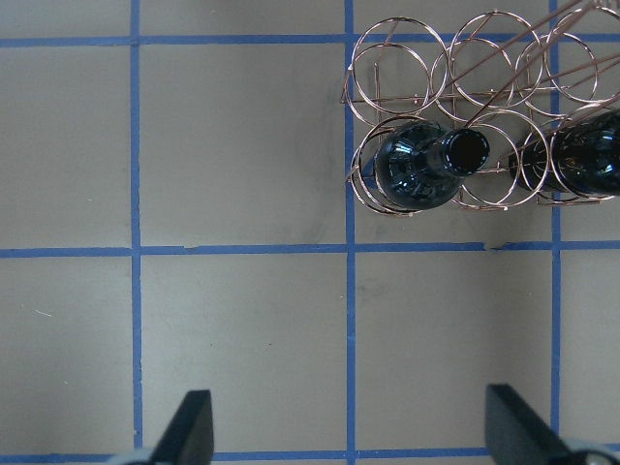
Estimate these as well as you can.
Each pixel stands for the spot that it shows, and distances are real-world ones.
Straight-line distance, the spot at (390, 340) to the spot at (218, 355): 20 cm.
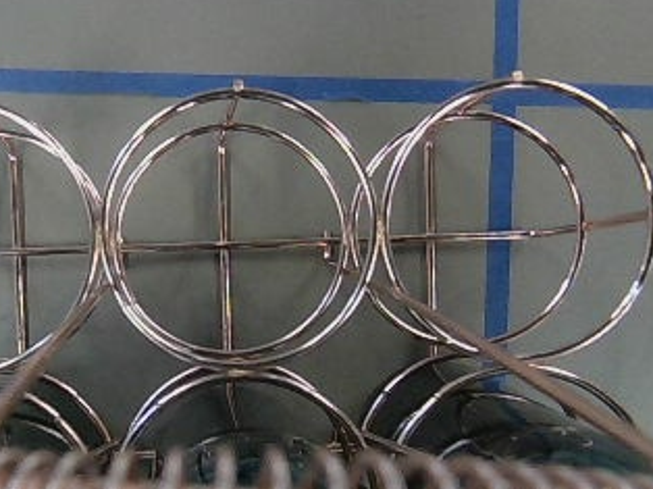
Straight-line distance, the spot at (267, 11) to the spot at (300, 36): 2 cm.
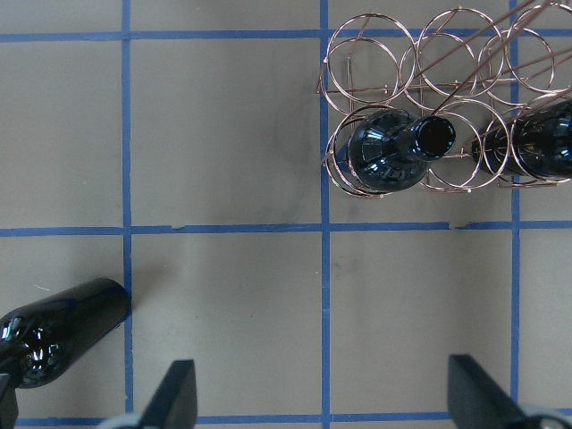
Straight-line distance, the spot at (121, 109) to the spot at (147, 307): 25 cm.
